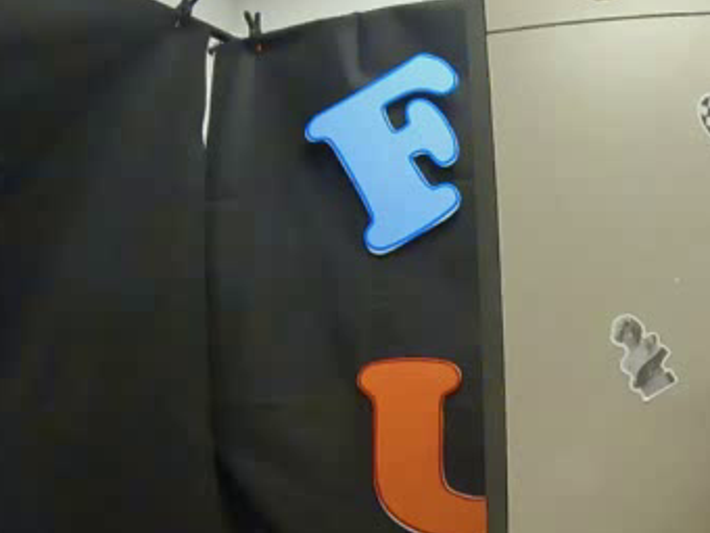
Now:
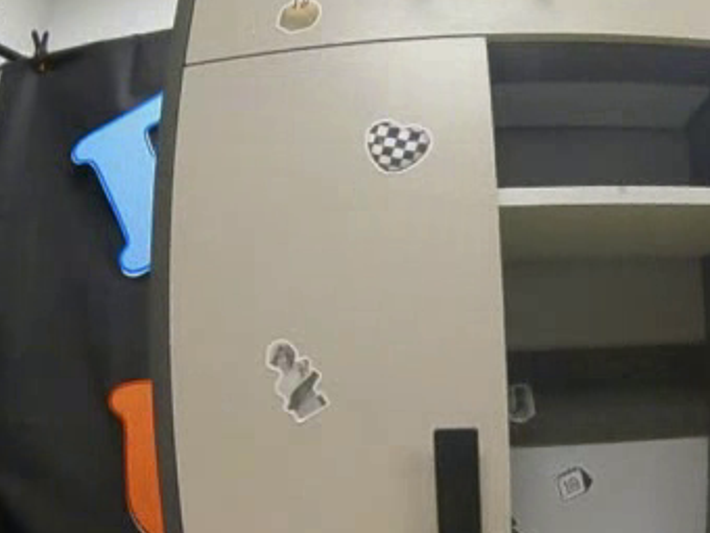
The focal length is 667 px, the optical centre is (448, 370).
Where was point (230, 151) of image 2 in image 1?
[551, 121]
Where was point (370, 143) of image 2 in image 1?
[703, 115]
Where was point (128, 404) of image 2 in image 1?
[378, 384]
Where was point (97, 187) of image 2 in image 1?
[336, 166]
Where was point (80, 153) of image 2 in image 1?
[314, 132]
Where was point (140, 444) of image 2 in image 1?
[392, 424]
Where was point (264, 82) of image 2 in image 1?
[578, 52]
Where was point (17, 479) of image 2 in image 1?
[255, 461]
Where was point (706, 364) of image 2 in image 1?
out of view
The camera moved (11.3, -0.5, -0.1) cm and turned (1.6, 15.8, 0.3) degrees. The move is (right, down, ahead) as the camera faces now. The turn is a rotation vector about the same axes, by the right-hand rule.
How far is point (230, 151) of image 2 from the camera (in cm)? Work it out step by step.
In image 1: (551, 121)
Lens distortion: too large to triangulate
Depth ≈ 45.0 cm
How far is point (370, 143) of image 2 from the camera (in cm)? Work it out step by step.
In image 1: (703, 115)
Lens distortion: too large to triangulate
Depth ≈ 45.1 cm
